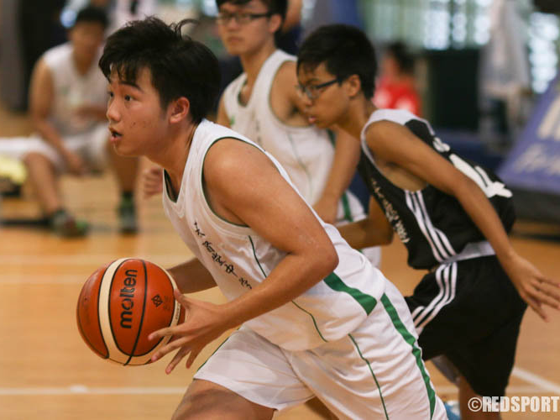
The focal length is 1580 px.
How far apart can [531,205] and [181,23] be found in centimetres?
873

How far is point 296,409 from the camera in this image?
5770mm

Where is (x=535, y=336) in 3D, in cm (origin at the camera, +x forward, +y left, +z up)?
(769, -124, -61)

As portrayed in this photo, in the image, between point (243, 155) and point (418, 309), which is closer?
point (243, 155)

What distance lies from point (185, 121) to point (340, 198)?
234 cm

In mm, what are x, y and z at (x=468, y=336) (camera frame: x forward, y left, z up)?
(4658, -554, -372)

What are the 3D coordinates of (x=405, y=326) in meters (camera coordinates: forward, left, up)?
(4.02, -0.32, -0.30)

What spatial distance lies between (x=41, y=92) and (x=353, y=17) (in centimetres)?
262

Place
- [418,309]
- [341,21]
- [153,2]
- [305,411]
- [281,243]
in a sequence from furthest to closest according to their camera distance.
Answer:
1. [153,2]
2. [341,21]
3. [305,411]
4. [418,309]
5. [281,243]

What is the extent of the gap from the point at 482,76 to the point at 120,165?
7620 mm

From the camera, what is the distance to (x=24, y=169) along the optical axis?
13.7 meters

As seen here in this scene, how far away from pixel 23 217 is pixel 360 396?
37.4 feet

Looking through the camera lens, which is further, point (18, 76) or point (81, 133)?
point (18, 76)

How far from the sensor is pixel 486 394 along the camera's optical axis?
4.75 m

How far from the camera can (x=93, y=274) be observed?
3.91 meters

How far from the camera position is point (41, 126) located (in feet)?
41.8

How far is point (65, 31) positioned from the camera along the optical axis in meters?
17.9

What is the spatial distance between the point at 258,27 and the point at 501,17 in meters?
10.1

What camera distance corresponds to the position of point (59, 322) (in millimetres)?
8030

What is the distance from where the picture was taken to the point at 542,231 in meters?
14.0

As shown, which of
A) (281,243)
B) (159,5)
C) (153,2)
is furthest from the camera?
(159,5)

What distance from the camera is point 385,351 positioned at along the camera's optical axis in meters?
3.88
